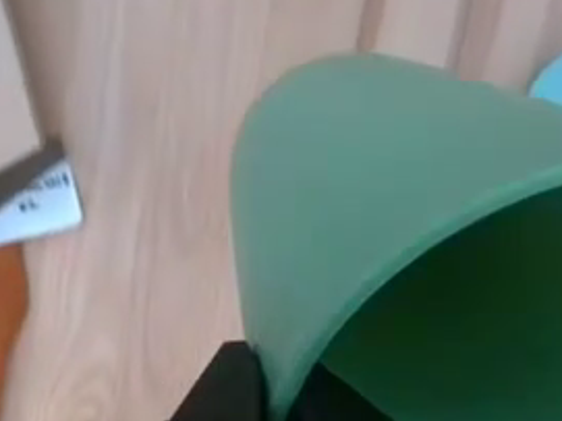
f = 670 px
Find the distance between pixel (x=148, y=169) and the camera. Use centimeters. It's roughly 34.3 cm from the lens.
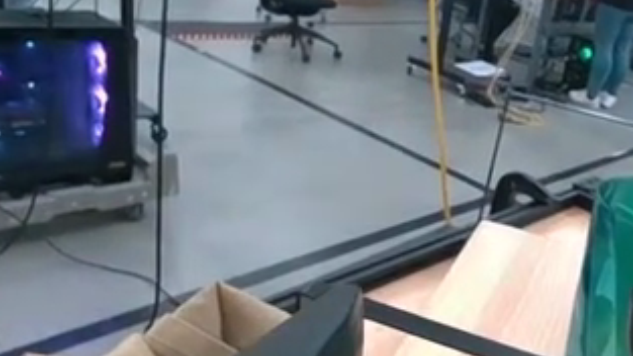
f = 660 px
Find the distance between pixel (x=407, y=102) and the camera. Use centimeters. It's roughly 433.3 cm from the lens.
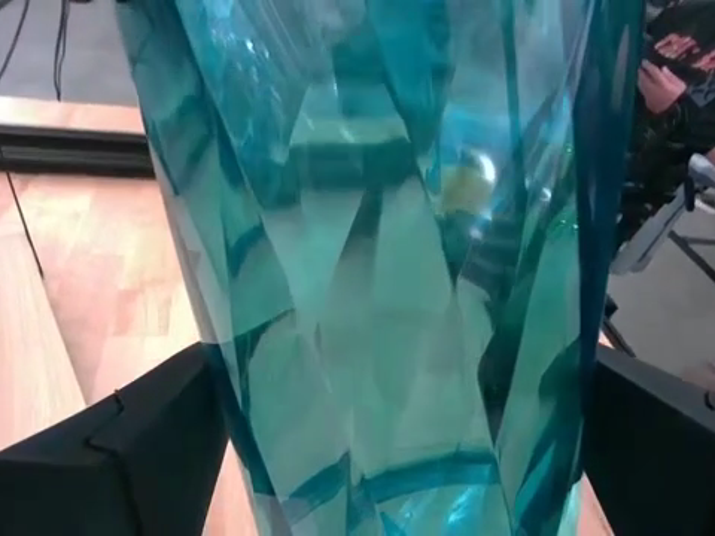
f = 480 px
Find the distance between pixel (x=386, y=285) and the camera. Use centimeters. It's roughly 6.7 cm from the lens.
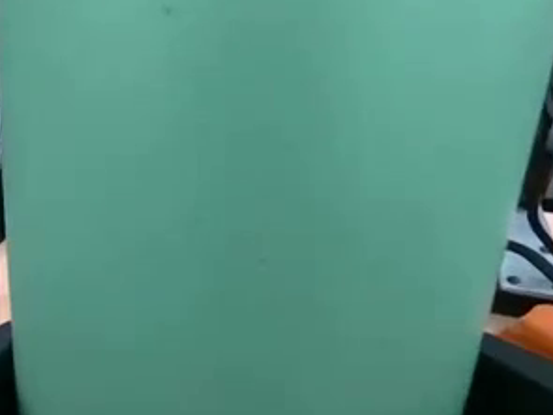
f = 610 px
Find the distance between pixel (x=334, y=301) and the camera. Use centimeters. It's roughly 6.6 cm from the lens.
